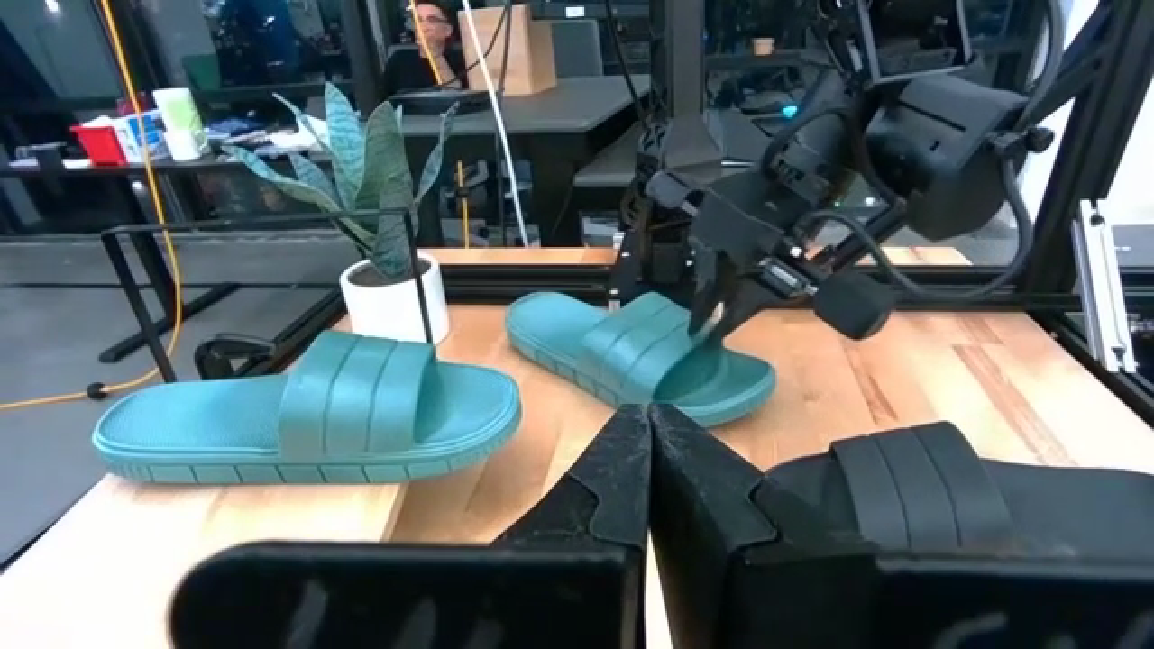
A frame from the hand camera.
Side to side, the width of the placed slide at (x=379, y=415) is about 3.0 inches.
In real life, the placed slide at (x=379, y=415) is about 10.0 inches long.
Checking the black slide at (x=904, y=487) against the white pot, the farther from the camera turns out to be the white pot.
